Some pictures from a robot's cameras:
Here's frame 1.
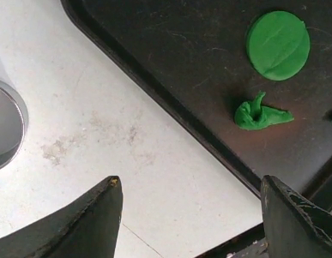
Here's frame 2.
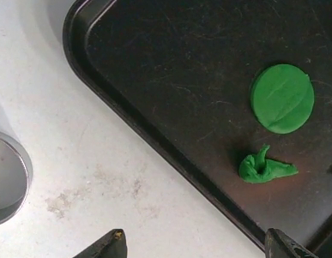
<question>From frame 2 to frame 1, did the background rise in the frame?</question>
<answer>yes</answer>
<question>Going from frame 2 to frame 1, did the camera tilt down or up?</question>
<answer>down</answer>
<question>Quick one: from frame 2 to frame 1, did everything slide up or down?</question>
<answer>up</answer>
